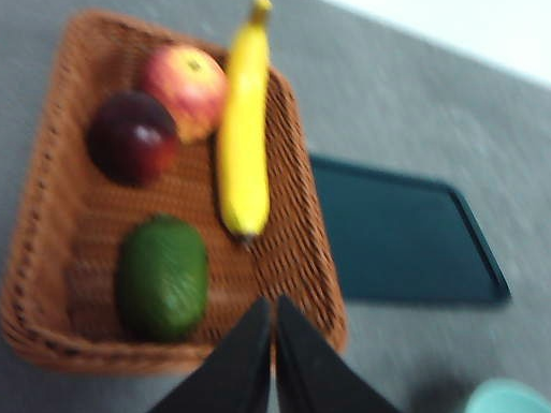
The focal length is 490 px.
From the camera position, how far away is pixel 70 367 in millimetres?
230

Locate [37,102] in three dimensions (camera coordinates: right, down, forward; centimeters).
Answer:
(-18.5, -8.1, 37.9)

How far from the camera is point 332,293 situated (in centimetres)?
32.3

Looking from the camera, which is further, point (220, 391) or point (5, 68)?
point (5, 68)

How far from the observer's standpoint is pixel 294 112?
424 millimetres

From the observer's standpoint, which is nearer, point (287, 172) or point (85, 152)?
point (85, 152)

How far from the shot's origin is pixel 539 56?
3.000 feet

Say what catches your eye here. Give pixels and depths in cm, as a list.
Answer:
- red apple (184, 89): 36.0 cm
- avocado (161, 277): 27.5 cm
- flat dark tray (405, 247): 48.4 cm
- banana (244, 141): 38.6 cm
- brown wicker basket (51, 290): 27.3 cm
- dark red-purple fruit (133, 136): 32.5 cm

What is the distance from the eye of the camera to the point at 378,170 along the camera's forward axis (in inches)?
21.20

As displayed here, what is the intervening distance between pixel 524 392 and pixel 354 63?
455mm

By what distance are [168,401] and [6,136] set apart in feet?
1.095

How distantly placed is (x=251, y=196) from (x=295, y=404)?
10.87 inches

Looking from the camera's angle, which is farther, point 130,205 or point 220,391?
point 130,205

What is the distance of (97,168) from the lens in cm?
35.3

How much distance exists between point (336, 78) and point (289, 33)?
87 millimetres

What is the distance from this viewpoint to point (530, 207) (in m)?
0.649

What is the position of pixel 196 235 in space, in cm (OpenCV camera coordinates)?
(-5.0, 1.8, 30.4)

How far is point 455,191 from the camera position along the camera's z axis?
0.583m
